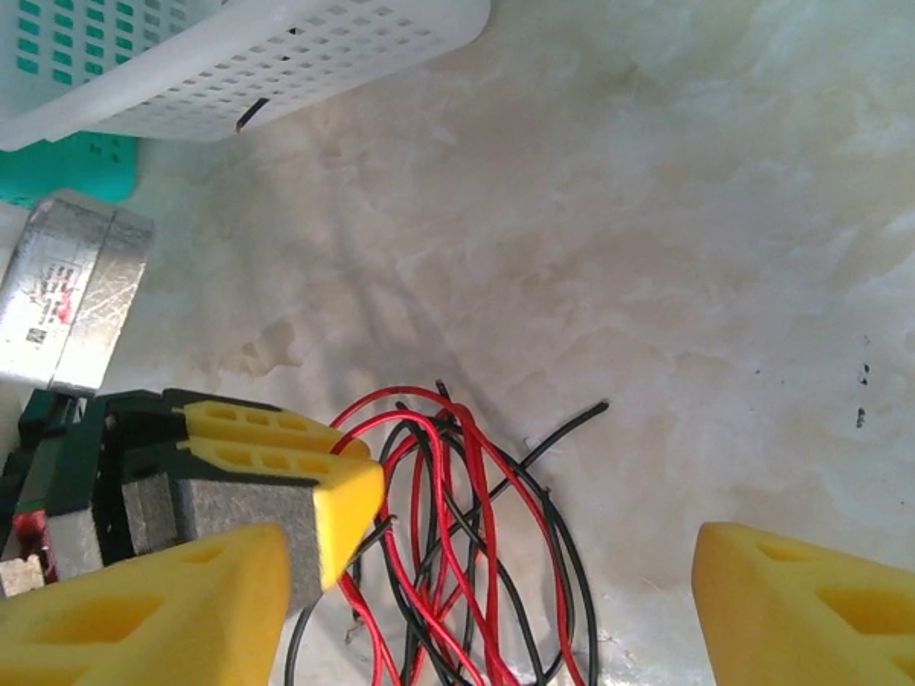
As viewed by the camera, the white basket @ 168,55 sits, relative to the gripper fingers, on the left.
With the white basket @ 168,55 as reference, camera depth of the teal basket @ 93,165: farther.
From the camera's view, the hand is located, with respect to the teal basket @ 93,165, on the right.
